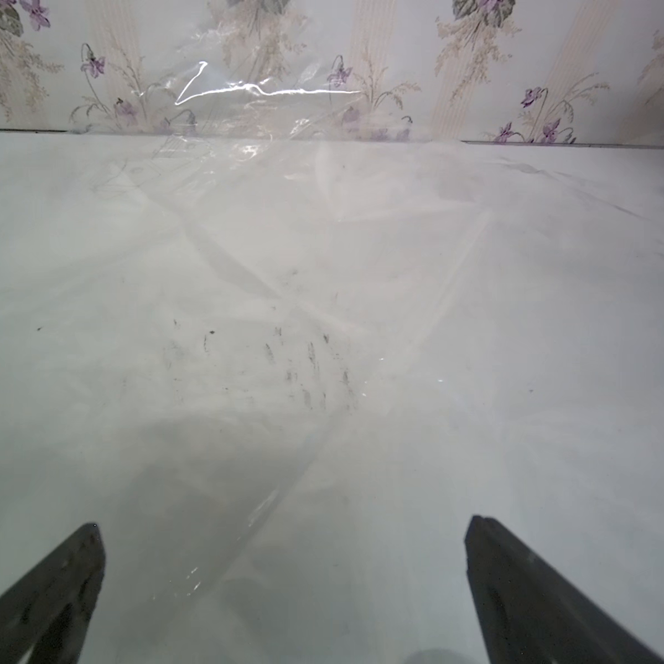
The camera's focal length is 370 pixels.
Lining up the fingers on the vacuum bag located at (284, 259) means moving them 0.5 cm to the left and 0.8 cm up.
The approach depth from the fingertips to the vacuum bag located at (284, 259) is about 19.8 cm.
